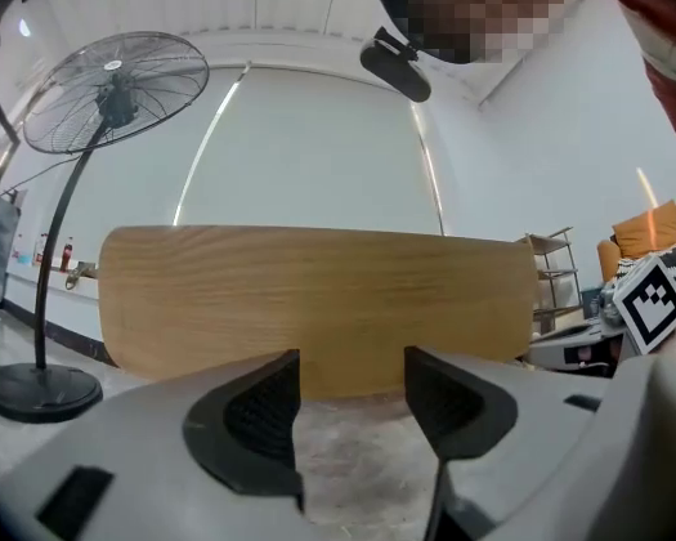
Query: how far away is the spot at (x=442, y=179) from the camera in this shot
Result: Approximately 1285 mm.
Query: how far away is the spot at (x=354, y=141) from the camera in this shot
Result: Approximately 1261 mm.
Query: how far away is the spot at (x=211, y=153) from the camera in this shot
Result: Approximately 1031 mm.
